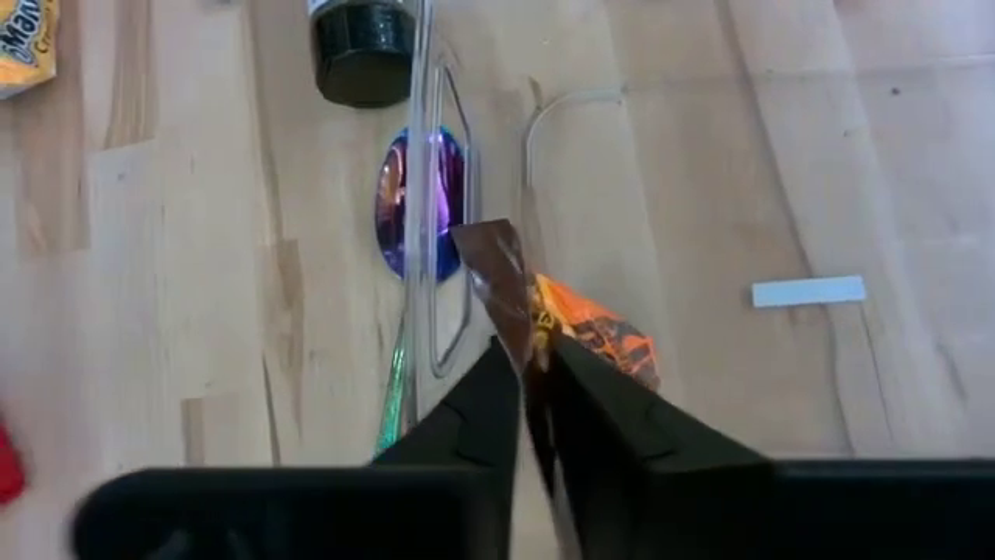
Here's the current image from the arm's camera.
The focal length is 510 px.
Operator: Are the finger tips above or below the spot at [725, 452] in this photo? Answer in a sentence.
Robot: In the photo, the finger tips are above the spot at [725, 452].
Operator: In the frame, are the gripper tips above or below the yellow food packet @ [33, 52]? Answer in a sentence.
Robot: The gripper tips appear below the yellow food packet @ [33, 52] in the frame.
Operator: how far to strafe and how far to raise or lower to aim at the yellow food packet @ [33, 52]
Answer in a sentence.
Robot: Along its own axes, the gripper should go toward the yellow food packet @ [33, 52] by 23.2 cm left and 7.1 cm up.
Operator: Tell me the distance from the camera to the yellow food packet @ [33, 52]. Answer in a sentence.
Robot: The range from the camera to the yellow food packet @ [33, 52] is 24.1 cm.
